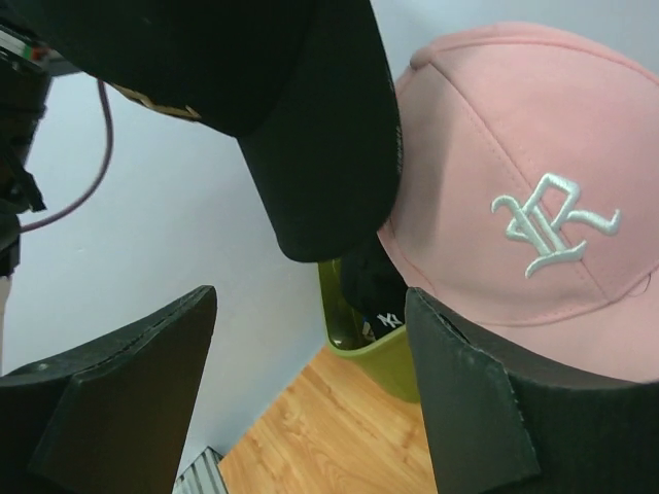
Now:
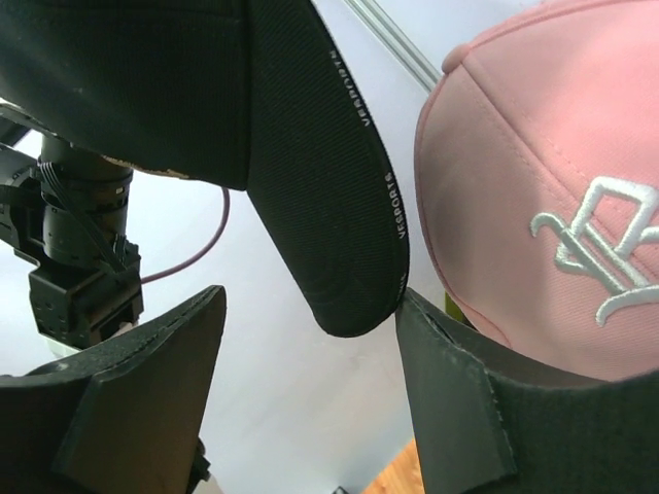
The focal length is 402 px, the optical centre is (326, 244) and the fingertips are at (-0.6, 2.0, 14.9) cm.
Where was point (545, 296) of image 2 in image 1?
[490, 257]
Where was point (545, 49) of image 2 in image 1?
[505, 68]
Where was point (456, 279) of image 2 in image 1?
[411, 243]
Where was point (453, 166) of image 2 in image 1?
[429, 149]
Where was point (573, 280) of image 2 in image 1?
[514, 245]
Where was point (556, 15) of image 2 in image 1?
[508, 42]
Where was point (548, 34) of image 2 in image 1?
[505, 56]
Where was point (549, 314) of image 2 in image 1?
[490, 270]
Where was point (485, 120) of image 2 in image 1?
[464, 118]
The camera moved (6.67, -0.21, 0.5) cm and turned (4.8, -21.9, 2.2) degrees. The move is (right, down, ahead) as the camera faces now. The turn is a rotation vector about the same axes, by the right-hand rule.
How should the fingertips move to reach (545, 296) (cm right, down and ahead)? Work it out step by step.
In image 1: (490, 257)
Lens distortion: small
Without the rotation = (490, 257) rotated by (-4.8, 21.9, -2.2) degrees = (719, 288)
Parallax in x = 719 - 545 = 174 px
Pixels from centre = 719 - 326 = 393 px
Depth = (focal length * move right - pixels from centre * move ahead) / parallax = (402 * 6.67 - 393 * 0.5) / 174 = (2681.34 - 196.5) / 174 = 2484.84 / 174 = 14.3 cm
Right of the camera = (x - centre x) * depth / focal length = (545 - 326) * 14.3 / 402 = 7.8 cm
Down from the camera = (y - centre y) * depth / focal length = (296 - 244) * 14.3 / 402 = 1.8 cm
Offset = (right, down, depth) - fingertips = (7.8, 1.8, 14.3) - (-0.6, 2.0, 14.9) = (8.4, -0.2, -0.6) cm
Between the fingers? no
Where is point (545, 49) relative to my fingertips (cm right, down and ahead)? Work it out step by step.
In image 1: (505, 68)
Lens distortion: small
Without the rotation = (505, 68) rotated by (-4.8, 21.9, -2.2) degrees = (718, 50)
Parallax in x = 718 - 545 = 173 px
Pixels from centre = 718 - 326 = 392 px
Depth = (focal length * move right - pixels from centre * move ahead) / parallax = (402 * 6.67 - 392 * 0.5) / 173 = (2681.34 - 196) / 173 = 2485.34 / 173 = 14.4 cm
Right of the camera = (x - centre x) * depth / focal length = (545 - 326) * 14.4 / 402 = 7.8 cm
Down from the camera = (y - centre y) * depth / focal length = (49 - 244) * 14.4 / 402 = -7.0 cm
Offset = (right, down, depth) - fingertips = (7.8, -7.0, 14.4) - (-0.6, 2.0, 14.9) = (8.4, -9.0, -0.5) cm
Between the fingers? no
